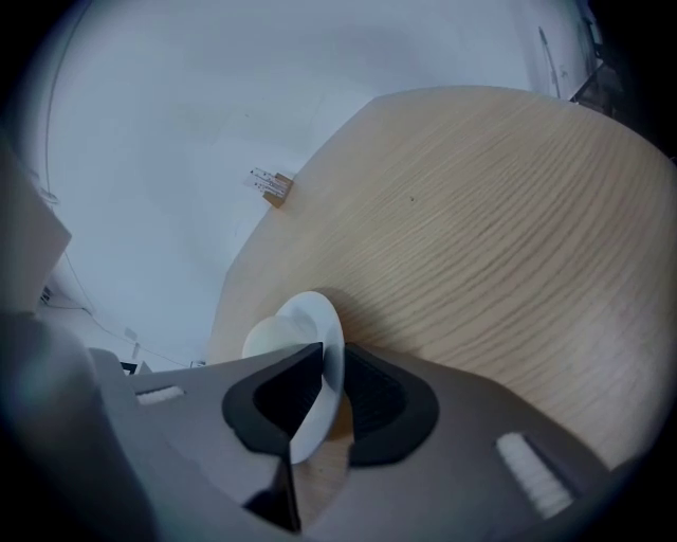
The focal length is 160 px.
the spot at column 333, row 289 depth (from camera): 15 centimeters
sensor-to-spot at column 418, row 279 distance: 10 centimeters
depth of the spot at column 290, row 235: 28 centimeters
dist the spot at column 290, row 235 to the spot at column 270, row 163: 35 centimeters
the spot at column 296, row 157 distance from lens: 44 centimeters
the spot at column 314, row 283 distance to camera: 17 centimeters
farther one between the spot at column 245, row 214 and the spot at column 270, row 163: the spot at column 245, row 214
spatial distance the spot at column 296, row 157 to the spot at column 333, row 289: 49 centimeters
